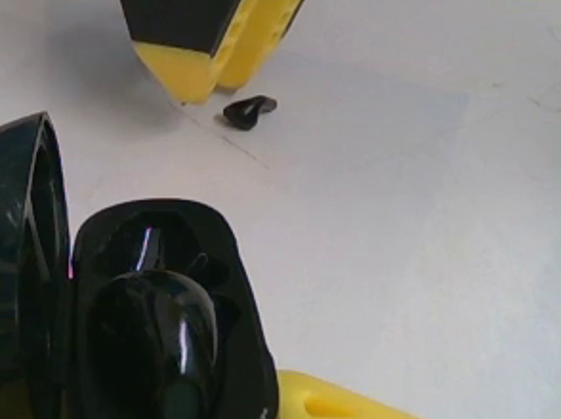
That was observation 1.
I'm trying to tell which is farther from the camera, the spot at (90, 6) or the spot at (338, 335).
The spot at (90, 6)

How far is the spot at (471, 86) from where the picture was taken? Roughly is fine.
Approx. 0.43 metres

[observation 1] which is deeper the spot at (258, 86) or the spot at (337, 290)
The spot at (258, 86)

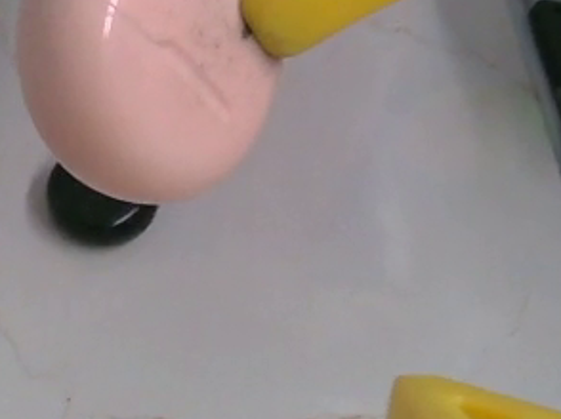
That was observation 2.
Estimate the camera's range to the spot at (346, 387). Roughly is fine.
Approx. 0.31 metres

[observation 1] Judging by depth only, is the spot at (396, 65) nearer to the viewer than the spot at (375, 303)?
No

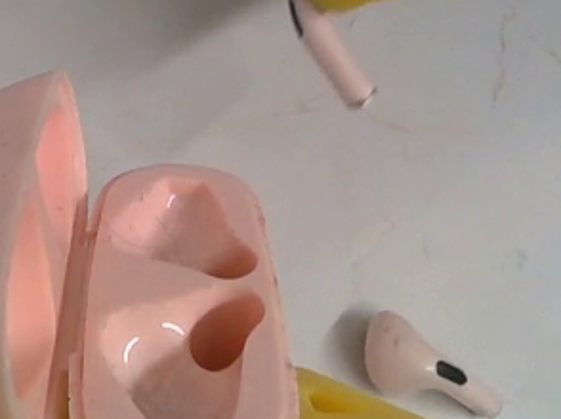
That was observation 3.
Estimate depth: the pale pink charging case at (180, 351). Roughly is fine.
Approx. 0.07 metres

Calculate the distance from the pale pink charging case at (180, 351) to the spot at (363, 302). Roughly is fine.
Approx. 0.10 metres

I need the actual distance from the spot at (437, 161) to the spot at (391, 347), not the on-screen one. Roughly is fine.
Approx. 0.06 metres

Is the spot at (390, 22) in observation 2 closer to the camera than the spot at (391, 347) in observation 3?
No

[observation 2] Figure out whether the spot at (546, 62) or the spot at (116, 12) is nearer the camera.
The spot at (116, 12)

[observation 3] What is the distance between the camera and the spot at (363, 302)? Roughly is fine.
Approx. 0.17 metres

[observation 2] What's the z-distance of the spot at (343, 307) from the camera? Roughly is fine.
Approx. 0.33 metres

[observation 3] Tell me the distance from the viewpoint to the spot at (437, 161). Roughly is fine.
Approx. 0.20 metres

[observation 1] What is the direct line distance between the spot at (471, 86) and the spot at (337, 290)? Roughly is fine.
Approx. 0.20 metres

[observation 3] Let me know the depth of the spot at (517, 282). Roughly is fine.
Approx. 0.19 metres

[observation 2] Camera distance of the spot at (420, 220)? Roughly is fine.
Approx. 0.37 metres

